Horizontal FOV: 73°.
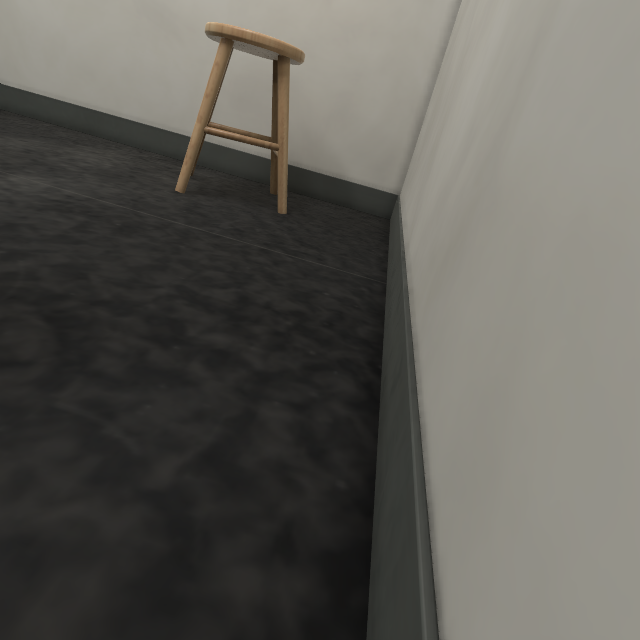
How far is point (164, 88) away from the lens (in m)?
1.687

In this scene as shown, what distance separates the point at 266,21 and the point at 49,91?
0.942 meters

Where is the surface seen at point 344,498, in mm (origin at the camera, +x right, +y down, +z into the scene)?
(22, 157, 381)

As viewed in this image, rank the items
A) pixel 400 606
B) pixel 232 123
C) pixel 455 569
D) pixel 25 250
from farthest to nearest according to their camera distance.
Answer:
pixel 232 123 → pixel 25 250 → pixel 400 606 → pixel 455 569

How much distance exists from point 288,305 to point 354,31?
1.274 meters

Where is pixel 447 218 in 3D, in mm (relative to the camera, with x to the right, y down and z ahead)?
(143, -114, 486)

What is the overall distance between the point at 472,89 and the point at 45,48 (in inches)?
73.08

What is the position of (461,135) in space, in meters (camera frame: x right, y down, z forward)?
(0.184, -0.240, 0.565)

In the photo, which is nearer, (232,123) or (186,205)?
(186,205)

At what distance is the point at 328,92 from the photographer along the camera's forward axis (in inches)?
63.06

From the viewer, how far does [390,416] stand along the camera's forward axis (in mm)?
428

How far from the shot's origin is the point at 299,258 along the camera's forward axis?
38.50 inches

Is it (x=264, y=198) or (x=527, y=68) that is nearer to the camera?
(x=527, y=68)

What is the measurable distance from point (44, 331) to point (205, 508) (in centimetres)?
30.4

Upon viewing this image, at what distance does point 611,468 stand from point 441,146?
29.13 inches

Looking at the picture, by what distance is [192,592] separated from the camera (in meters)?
0.279

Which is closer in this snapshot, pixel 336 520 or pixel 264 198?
pixel 336 520

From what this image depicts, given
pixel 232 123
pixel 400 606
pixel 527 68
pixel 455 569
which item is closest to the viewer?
pixel 455 569

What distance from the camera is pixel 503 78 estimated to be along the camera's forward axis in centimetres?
40.9

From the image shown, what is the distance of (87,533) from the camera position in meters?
0.297

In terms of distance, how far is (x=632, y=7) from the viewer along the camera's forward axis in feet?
0.612

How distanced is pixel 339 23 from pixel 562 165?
1620 mm

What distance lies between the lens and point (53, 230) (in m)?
0.769
